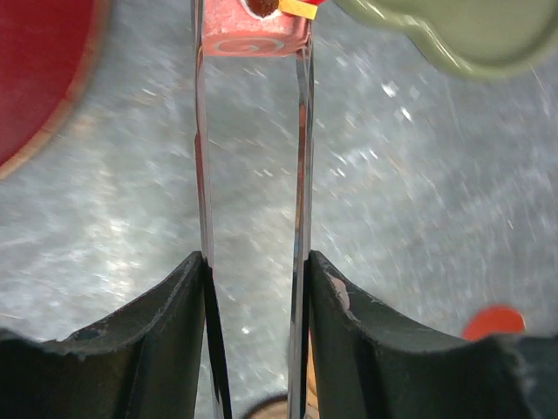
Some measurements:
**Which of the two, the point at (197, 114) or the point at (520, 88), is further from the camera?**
the point at (520, 88)

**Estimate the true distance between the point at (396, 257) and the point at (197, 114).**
20.9 cm

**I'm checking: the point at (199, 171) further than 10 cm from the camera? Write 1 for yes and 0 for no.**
1

